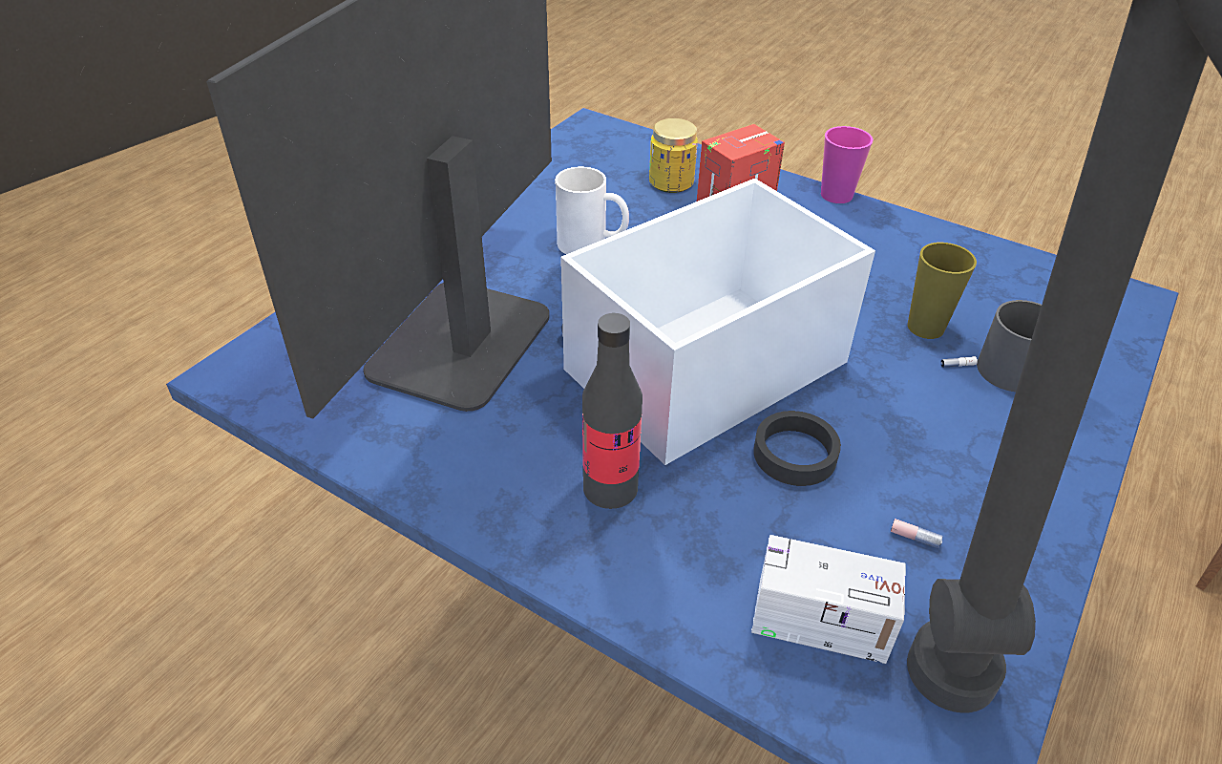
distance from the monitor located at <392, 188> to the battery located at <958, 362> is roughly 71.9cm
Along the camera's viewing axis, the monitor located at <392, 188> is 91.7cm out.
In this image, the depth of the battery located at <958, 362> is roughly 114.3cm.
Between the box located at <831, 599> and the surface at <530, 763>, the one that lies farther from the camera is the surface at <530, 763>.
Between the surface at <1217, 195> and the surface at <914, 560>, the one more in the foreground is the surface at <914, 560>.
